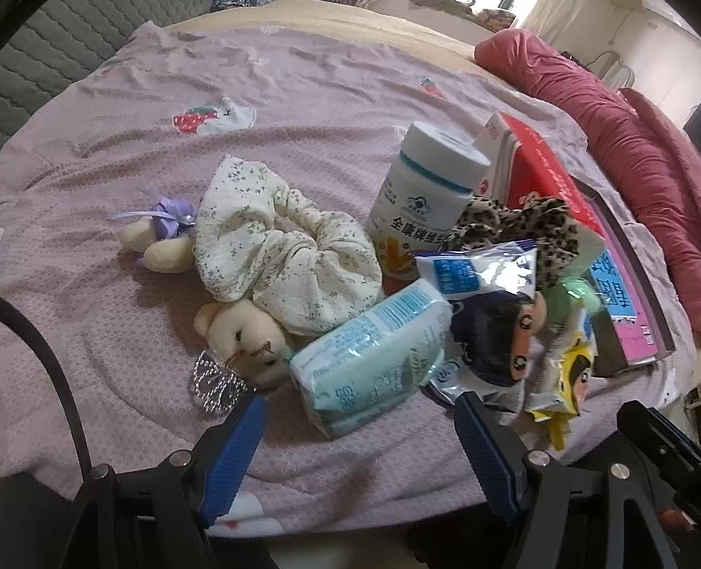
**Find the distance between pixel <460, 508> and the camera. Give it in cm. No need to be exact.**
16

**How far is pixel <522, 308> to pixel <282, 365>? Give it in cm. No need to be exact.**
12

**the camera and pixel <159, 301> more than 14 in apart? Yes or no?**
No

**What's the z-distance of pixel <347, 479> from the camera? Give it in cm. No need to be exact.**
14

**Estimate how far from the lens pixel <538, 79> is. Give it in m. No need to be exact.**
0.77

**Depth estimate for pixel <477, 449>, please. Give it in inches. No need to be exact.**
3

